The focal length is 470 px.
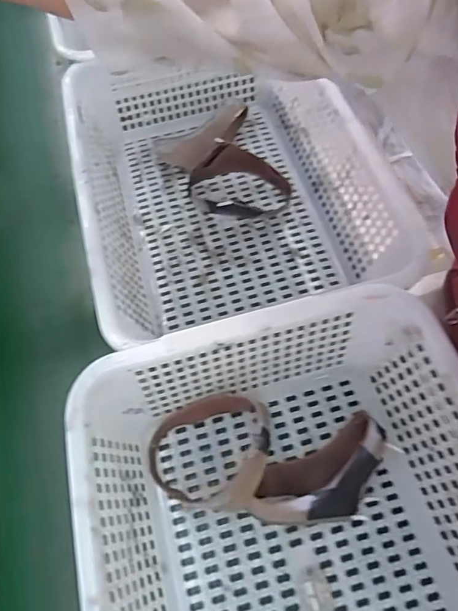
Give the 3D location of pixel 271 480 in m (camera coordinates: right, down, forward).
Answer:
(0.035, 0.147, 0.442)

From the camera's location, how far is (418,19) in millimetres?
205

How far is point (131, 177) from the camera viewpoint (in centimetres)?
58.7

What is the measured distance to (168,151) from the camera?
562 mm

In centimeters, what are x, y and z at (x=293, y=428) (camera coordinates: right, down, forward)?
(5.8, 11.0, 47.1)

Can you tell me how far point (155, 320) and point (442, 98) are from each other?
13.84 inches

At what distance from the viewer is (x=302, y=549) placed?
1.428ft

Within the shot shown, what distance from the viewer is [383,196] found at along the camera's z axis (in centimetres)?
46.0

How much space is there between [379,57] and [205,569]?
1.331 feet

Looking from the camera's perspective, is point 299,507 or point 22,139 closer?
point 299,507

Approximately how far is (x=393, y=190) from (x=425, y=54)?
0.804 feet

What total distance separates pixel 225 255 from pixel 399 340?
0.695 ft

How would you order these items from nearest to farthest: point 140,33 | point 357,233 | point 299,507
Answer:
point 140,33 < point 299,507 < point 357,233

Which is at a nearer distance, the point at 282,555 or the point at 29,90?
the point at 282,555

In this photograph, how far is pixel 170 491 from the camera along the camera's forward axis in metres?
0.437

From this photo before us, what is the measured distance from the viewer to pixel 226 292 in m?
0.529

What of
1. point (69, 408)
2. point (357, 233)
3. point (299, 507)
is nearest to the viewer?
point (69, 408)

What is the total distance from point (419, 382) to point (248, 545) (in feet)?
0.649

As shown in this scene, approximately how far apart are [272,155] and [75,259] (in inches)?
14.53

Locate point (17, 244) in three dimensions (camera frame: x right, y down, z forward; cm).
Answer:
(-32.3, -9.6, 69.8)

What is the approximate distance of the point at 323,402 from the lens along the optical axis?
0.479 m

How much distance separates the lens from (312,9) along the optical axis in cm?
23.9

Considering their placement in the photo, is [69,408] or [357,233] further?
[357,233]
